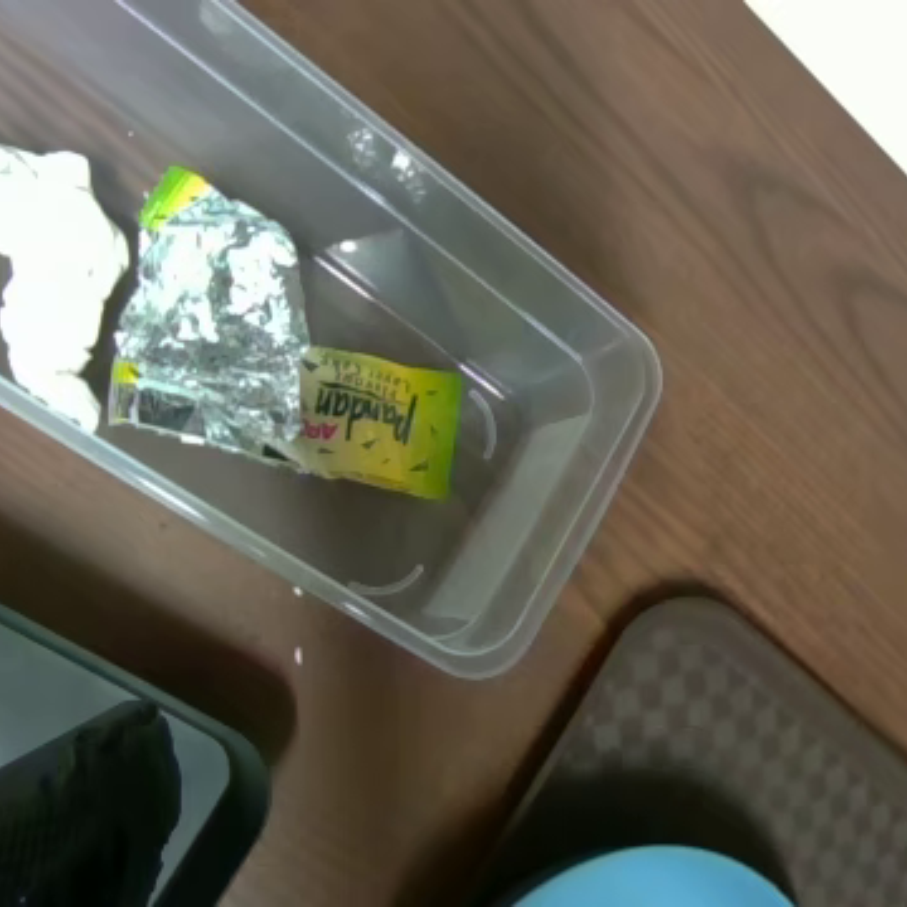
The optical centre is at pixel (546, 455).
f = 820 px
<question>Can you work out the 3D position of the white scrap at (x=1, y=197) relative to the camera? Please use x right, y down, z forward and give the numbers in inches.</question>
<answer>(-7.2, -3.4, 10.7)</answer>
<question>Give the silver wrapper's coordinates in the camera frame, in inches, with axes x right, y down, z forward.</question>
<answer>(-4.8, -1.7, 11.7)</answer>
